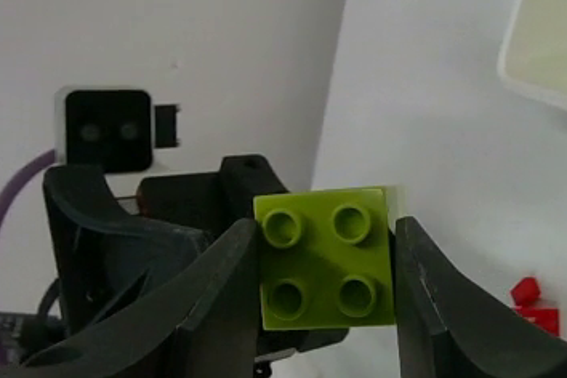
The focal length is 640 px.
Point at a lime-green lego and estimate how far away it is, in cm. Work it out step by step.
Location: (325, 263)
Edge pixels: (320, 190), (329, 326)
Size in pixels = √((329 - 320)² + (326 - 190)²) = 136 px
Actual size ≈ 3.1 cm
Distance = focal length × actual size / size in pixels = 640 × 3.1 / 136 = 14.6 cm
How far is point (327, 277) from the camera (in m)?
0.15
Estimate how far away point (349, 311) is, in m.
0.14
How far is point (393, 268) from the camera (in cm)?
14.5
